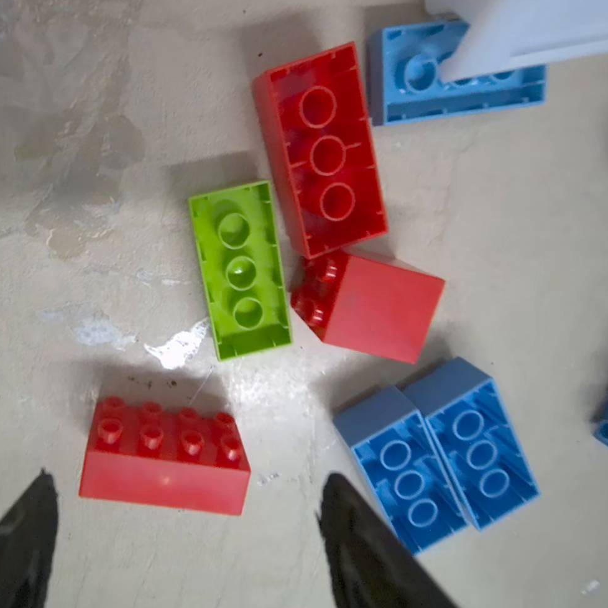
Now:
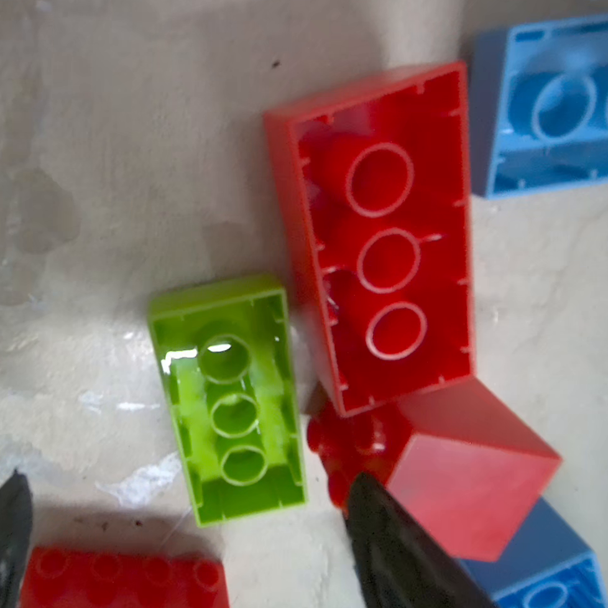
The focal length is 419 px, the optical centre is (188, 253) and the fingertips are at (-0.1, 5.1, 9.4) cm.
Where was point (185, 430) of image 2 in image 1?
[210, 286]
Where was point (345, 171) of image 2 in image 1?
[298, 101]
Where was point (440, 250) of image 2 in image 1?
[357, 150]
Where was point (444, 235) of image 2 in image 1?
[360, 143]
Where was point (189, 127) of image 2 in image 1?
[210, 91]
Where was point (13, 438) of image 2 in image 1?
[91, 306]
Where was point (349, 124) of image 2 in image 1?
[299, 79]
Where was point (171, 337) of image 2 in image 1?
[200, 213]
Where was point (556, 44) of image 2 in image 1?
[414, 41]
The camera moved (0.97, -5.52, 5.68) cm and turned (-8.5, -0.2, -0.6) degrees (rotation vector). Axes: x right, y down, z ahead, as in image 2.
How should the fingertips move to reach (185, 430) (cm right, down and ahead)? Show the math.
Same point in image 1: (210, 286)
Lens distortion: small
Corrected for the turn = (210, 286) rotated by (8.5, 0.2, 0.6) degrees = (211, 224)
Parallax in y = 224 - 430 = -206 px
Pixels from centre = 224 - 253 = -29 px
Depth = (focal length × move down - pixels from centre × move ahead) / parallax = (419 × (-5.52) - (-29) × 5.68) / (-206) = (-2312.88 - (-164.72)) / (-206) = -2148.16 / (-206) = 10.4 cm
Right of the camera ≈ -0.1 cm
Down from the camera ≈ 4.1 cm
From the fingertips = (right, down, depth) - fingertips = (-0.1, 4.1, 10.4) - (-0.1, 5.1, 9.4) = (0.0, -1.0, 1.0) cm
Is that point where the fingertips would close? maybe
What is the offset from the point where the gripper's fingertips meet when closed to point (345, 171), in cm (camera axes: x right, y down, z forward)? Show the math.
Same point in image 1: (298, 101)
Lens distortion: small, but non-square pixels can throw off triangulation
Depth ≈ 7.8 cm
Right of the camera = (x - centre x) × depth / focal length = (345 - 188) × 7.8 / 419 = 2.9 cm
Down from the camera = (y - centre y) × depth / focal length = (171 - 253) × 7.8 / 419 = -1.5 cm
From the fingertips = (right, down, depth) - fingertips = (2.9, -1.5, 7.8) - (-0.1, 5.1, 9.4) = (3.0, -6.6, -1.6) cm
Is that point where the fingertips would close? no
